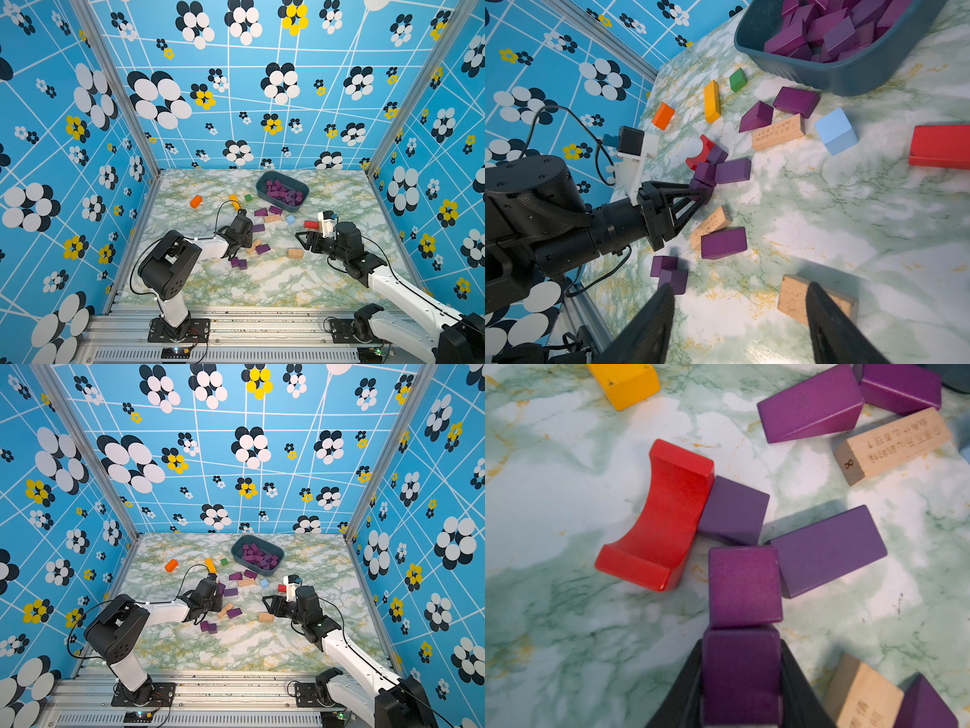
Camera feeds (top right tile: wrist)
What's the distance from my viewpoint to the tan block near (791, 296)?
=> 18.0 cm
which of the surface at (786, 93) and the surface at (783, 263) does the camera see from farther away
=> The surface at (786, 93)
Report the depth value at the surface at (759, 178).
=> 28.1 cm
Is the surface at (730, 352) set back farther from the camera than the surface at (818, 295)?
=> Yes
Roughly how far is the surface at (818, 295) from the tan block near (791, 296) in the actual scene?
=> 11.1 cm
From the camera, how far is the surface at (794, 215)?
=> 23.2 cm
How far is the surface at (811, 247) from where the picture was taken?
=> 20.9 cm
Could you work out the distance between the surface at (794, 215) and the surface at (759, 178)?
=> 7.1 cm
